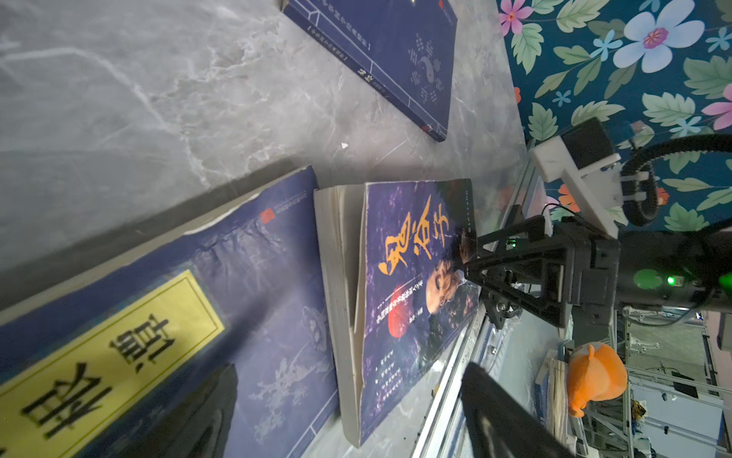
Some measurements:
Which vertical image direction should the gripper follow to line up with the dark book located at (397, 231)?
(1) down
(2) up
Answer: (2) up
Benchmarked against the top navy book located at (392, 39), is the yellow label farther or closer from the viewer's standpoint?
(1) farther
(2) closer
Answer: (2) closer
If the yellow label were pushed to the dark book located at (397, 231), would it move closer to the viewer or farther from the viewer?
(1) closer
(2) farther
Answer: (2) farther
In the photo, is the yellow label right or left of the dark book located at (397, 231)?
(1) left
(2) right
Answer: (1) left
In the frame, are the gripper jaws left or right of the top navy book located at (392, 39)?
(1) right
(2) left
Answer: (2) left
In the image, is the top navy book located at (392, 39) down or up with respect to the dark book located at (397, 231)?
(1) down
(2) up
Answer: (2) up
